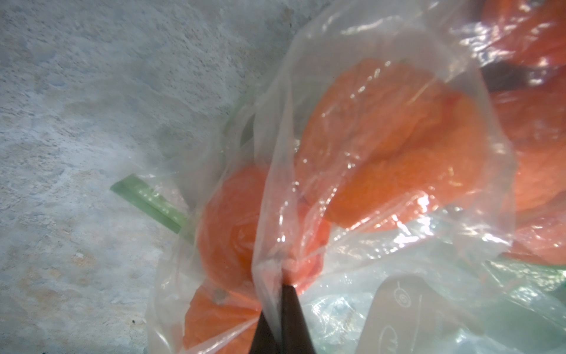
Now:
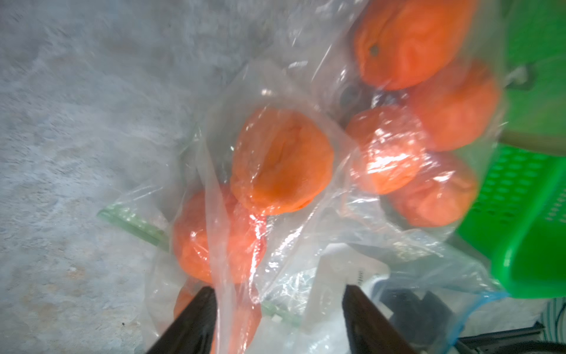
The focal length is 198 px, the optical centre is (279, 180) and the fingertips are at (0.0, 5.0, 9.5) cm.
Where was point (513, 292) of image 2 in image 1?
out of view
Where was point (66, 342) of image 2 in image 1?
[68, 333]
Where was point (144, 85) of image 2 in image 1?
[185, 23]
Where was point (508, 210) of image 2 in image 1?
out of view
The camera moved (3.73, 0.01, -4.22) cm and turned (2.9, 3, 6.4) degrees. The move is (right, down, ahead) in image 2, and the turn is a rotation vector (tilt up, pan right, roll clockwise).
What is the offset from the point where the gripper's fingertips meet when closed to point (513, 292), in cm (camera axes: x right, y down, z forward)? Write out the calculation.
In image 1: out of view, so can't triangulate
Depth ≈ 19.0 cm
Right of the camera ≈ 22.5 cm
Down from the camera ≈ 10.0 cm
Offset = (right, down, depth) - fingertips = (22.5, 10.0, 19.0) - (0.0, 5.0, 9.5) = (22.5, 5.0, 9.5) cm
Would the fingertips close on that exact spot? no
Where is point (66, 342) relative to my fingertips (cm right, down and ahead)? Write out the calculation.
In image 1: (68, 333)
Lens distortion: small
Corrected for the turn = (68, 333) rotated by (-2.9, -3, -6.4) degrees = (55, 386)
Parallax in y = 386 - 342 = 44 px
Pixels from centre = 386 - 180 = 206 px
Depth = (focal length × move down - pixels from centre × move ahead) / parallax = (198 × 0.01 - 206 × (-4.22)) / 44 = (1.98 - (-869.32)) / 44 = 871.3 / 44 = 19.8 cm
Right of the camera ≈ -21.5 cm
Down from the camera ≈ 15.2 cm
Offset = (right, down, depth) - fingertips = (-21.5, 15.2, 19.8) - (0.0, 5.0, 9.5) = (-21.5, 10.2, 10.3) cm
Would the fingertips close on that exact spot? no
